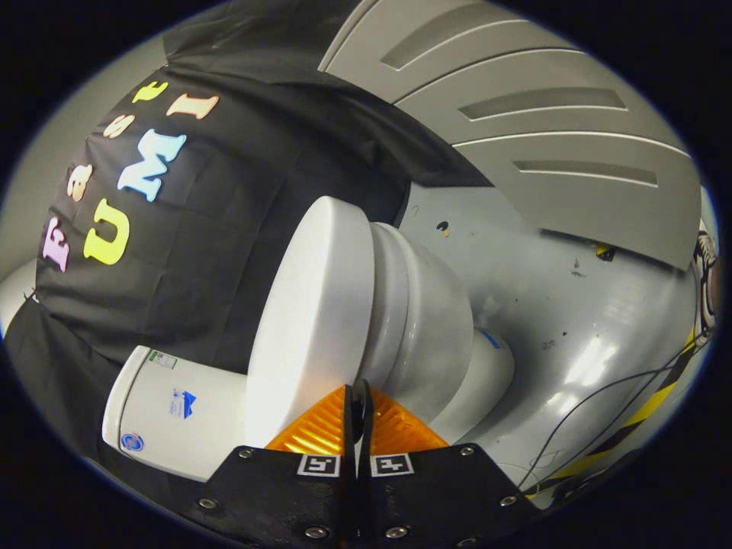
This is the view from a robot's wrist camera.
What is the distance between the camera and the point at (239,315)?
36.0 inches
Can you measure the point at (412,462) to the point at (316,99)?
46.5 inches
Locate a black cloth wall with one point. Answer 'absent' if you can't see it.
(209,229)
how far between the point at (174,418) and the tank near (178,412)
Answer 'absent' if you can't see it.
0.8 inches
